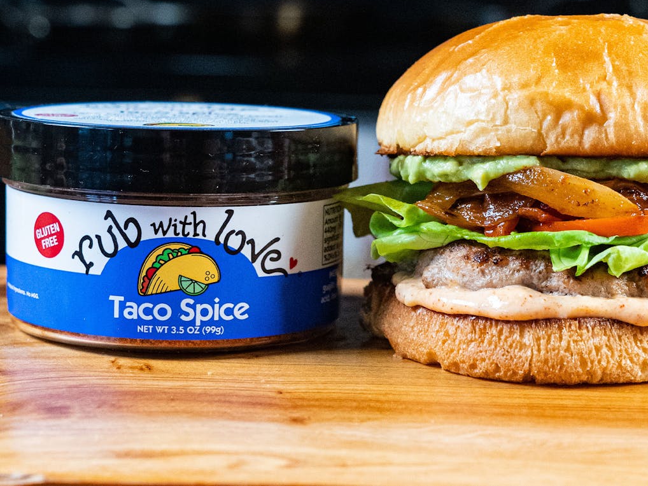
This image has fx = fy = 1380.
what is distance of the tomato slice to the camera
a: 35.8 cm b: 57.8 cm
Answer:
a: 35.8 cm
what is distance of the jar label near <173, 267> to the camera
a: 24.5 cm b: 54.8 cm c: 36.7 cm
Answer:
c: 36.7 cm
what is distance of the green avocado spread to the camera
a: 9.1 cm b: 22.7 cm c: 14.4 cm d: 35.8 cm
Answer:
d: 35.8 cm
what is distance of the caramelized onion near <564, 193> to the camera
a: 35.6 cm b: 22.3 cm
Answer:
a: 35.6 cm
